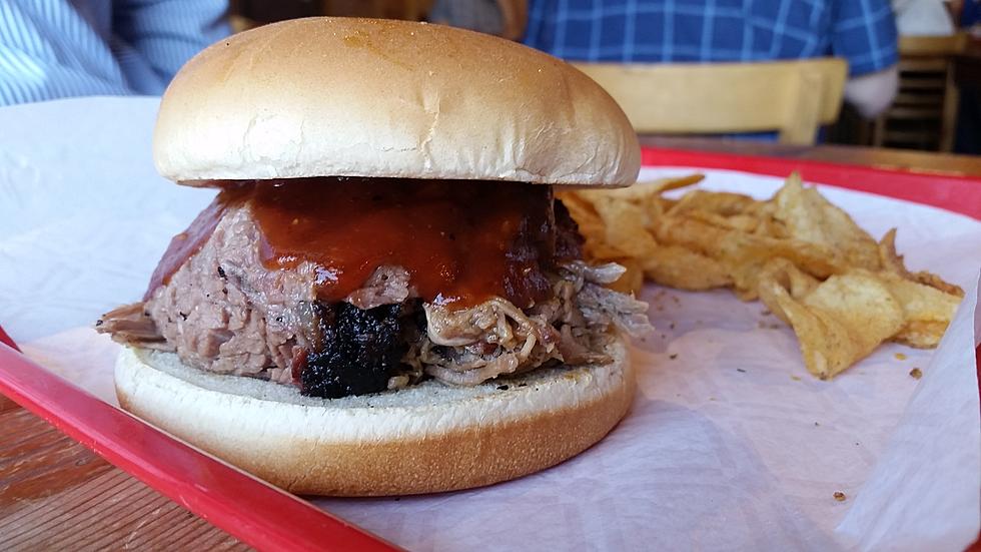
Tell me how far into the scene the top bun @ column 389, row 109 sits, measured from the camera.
Its depth is about 22.6 cm.
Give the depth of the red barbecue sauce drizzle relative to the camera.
The camera is 24.3 cm from the red barbecue sauce drizzle.
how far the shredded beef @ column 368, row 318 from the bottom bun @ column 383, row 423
Roughly 2.4 cm in a straight line.
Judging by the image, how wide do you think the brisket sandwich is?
Something like 12.4 cm.
